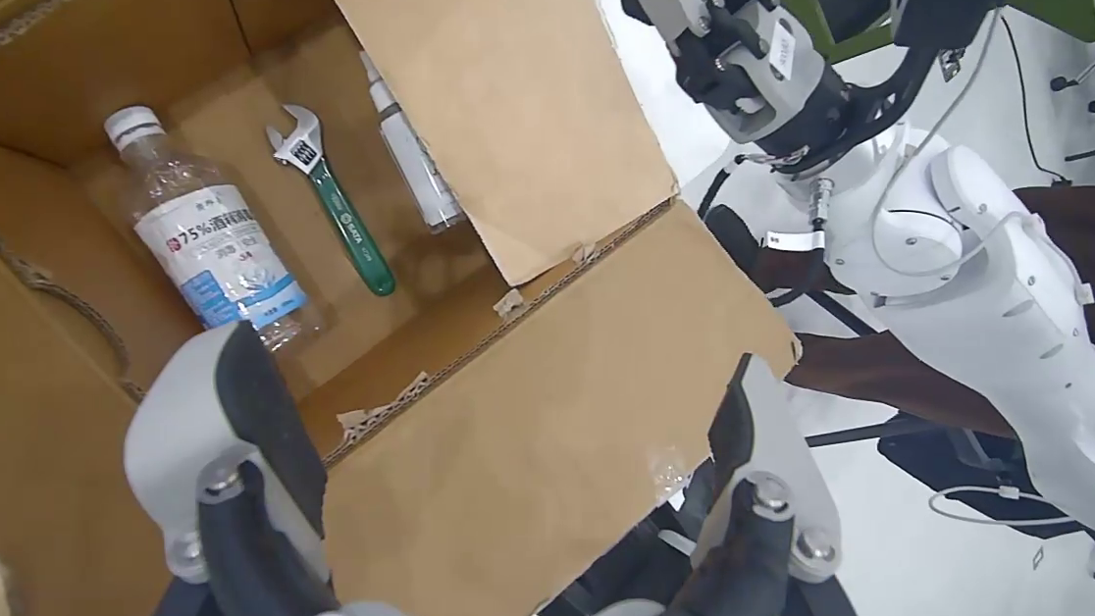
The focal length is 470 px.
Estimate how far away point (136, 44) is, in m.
0.23
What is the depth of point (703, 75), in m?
0.26
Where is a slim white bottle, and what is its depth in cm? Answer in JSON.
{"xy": [191, 218], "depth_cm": 28.4}
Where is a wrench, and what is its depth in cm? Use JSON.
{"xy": [300, 149], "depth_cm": 34.1}
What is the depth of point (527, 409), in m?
0.24
